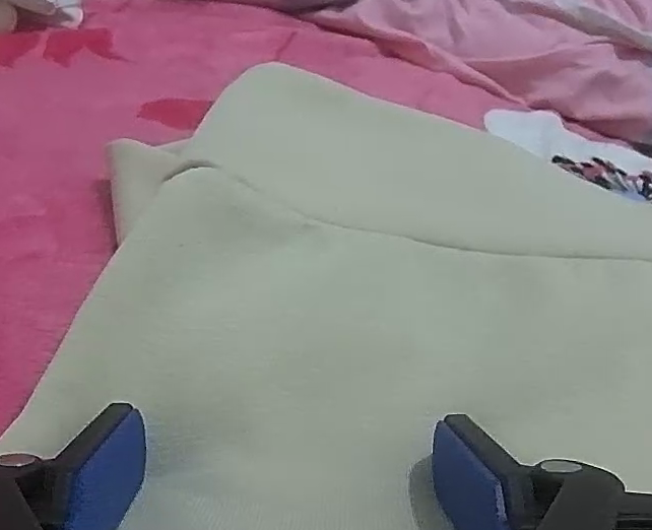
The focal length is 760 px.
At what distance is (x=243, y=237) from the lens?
187 millimetres

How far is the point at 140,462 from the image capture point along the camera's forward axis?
0.13 metres

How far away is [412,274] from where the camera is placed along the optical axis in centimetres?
19.2

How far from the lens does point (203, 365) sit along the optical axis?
15.2 centimetres

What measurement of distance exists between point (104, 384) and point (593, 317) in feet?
0.40

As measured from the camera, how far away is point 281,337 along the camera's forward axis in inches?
6.43

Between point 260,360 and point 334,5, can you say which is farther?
point 334,5

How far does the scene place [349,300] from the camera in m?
0.18

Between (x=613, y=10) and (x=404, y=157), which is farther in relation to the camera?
(x=613, y=10)

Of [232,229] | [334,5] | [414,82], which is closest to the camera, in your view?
[232,229]

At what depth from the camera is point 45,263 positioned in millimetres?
203

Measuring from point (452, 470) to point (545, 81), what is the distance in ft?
1.58

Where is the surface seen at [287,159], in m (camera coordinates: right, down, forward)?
(-0.011, -0.031, 0.223)

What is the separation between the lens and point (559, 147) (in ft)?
1.59

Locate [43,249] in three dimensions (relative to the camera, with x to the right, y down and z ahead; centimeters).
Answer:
(-8.2, -0.4, 20.9)

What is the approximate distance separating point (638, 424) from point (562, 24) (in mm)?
488

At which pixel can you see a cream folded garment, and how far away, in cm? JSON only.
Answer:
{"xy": [389, 297], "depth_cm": 18.3}

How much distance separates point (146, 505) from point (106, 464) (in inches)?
0.74
